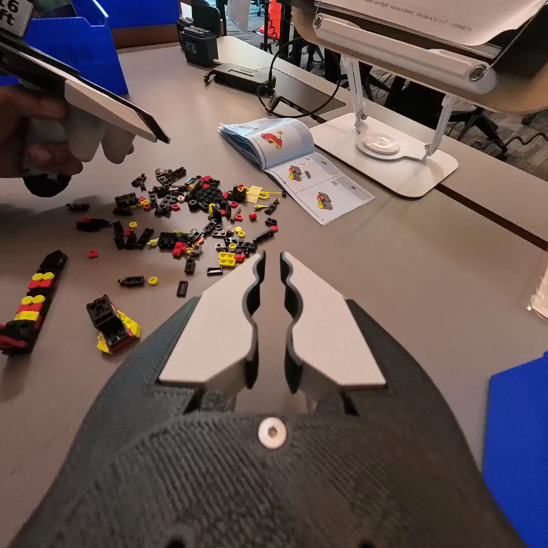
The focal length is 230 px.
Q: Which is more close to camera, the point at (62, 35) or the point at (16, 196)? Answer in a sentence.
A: That's the point at (16, 196).
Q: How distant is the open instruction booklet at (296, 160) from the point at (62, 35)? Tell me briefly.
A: About 40.3 cm apart.
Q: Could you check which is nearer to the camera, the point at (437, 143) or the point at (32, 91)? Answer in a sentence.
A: It's the point at (32, 91).
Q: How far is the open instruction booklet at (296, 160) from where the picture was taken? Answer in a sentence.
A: I'd say 35.6 cm.
